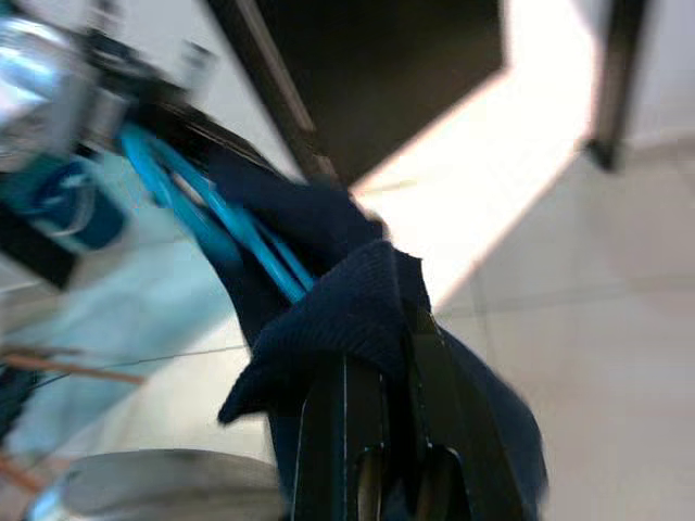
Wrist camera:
what depth is the surface at (214, 30) at Answer: 88.6 centimeters
Tell me the distance from the viewpoint to the surface at (657, 289). Answer: 91.9 centimeters
Would you say the surface at (436, 461) or the surface at (637, 90) is farther from the camera? Answer: The surface at (637, 90)
depth of the surface at (368, 358) Answer: 7.4 centimeters
Next: the surface at (636, 88) or the surface at (395, 385), which is closer to the camera? Answer: The surface at (395, 385)
Q: distance between the surface at (657, 289) and the surface at (636, 88)? Answer: 44.7 centimeters
Measure how far the surface at (368, 358) and the surface at (436, 461) are from each other. Answer: 1.9 centimeters
